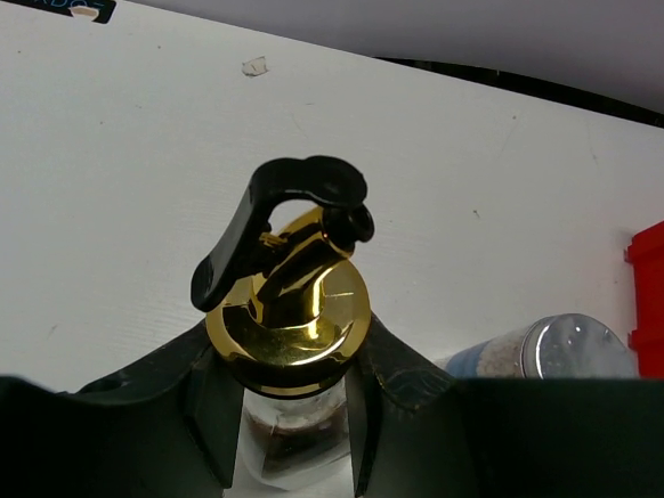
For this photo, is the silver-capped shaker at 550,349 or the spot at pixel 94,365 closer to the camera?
I'd say the silver-capped shaker at 550,349.
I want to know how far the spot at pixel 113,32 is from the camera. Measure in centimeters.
43.7 centimeters, roughly.
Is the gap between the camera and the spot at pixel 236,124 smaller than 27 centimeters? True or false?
False.
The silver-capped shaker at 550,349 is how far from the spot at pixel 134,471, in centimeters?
Looks like 22.5 centimeters.
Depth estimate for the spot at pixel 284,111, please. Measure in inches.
Maybe 17.4 inches.
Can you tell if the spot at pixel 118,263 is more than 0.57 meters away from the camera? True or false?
False.
